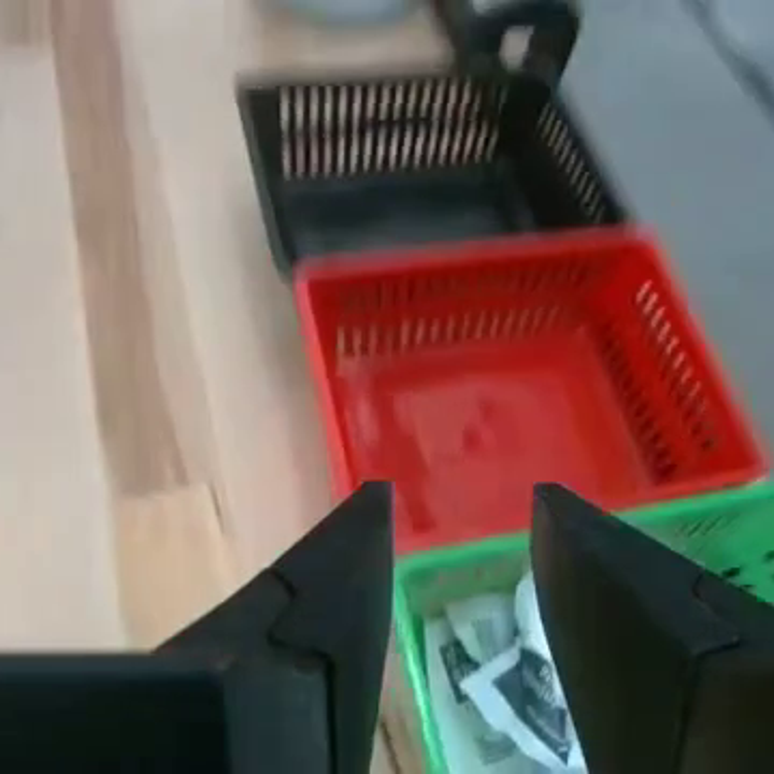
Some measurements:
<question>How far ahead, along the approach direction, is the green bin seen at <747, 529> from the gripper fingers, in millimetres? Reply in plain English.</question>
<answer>The remaining forward travel before the fingers are even with the green bin seen at <747, 529> is 125mm.</answer>
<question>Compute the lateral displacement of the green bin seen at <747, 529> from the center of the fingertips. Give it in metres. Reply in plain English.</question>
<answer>To line the gripper up with the green bin seen at <747, 529>, it needs to move 0.118m right.</answer>
